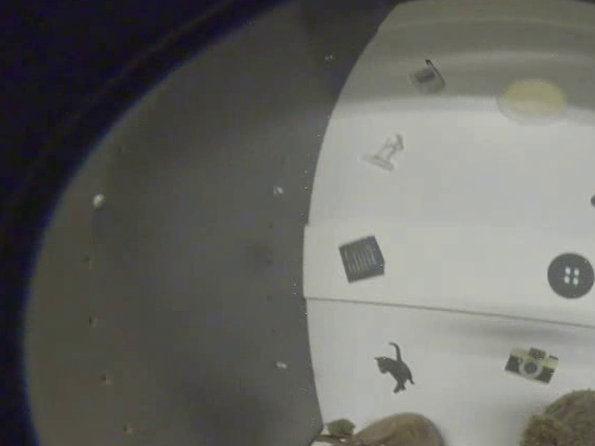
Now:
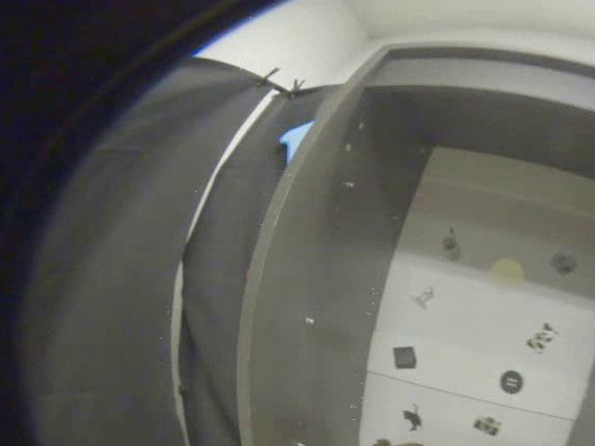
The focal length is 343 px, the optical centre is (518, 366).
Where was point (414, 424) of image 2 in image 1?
[399, 379]
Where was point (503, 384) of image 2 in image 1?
[555, 282]
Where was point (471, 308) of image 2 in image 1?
[477, 153]
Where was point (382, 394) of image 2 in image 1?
[334, 333]
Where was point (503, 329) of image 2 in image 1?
[542, 184]
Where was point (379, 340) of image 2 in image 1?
[317, 240]
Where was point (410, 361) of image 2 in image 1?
[372, 264]
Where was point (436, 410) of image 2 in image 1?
[434, 349]
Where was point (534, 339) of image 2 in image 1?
out of view
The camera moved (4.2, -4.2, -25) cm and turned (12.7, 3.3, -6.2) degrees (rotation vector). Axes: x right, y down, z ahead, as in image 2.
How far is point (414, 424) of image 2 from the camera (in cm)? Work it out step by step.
Same point in image 1: (399, 379)
Lens distortion: too large to triangulate
Estimated depth ≈ 52.5 cm
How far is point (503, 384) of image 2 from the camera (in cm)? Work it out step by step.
Same point in image 1: (555, 282)
Lens distortion: too large to triangulate
Estimated depth ≈ 52.3 cm
